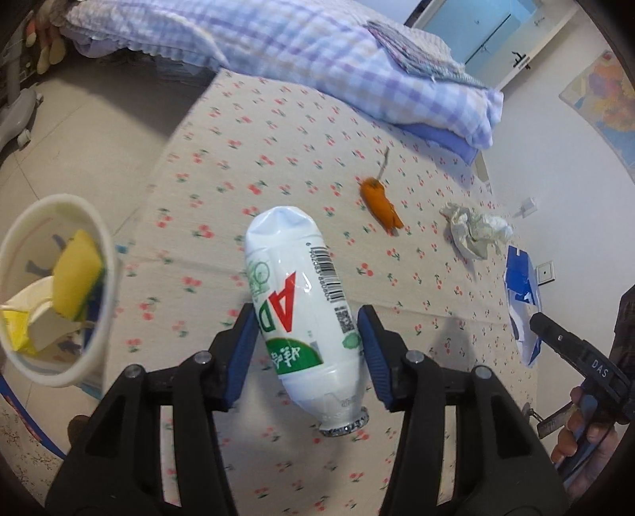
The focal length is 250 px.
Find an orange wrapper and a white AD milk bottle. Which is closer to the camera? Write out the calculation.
Orange wrapper: pixel (379, 203), depth ≈ 25.4 cm
White AD milk bottle: pixel (296, 314), depth ≈ 10.1 cm
Depths: 10.1 < 25.4
Answer: white AD milk bottle
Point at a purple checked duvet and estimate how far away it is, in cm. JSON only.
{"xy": [318, 52], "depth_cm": 31.4}
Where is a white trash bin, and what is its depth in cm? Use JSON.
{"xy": [104, 254], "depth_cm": 15.3}
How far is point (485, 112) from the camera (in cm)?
28.6
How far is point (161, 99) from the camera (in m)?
0.60
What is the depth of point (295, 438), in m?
0.15
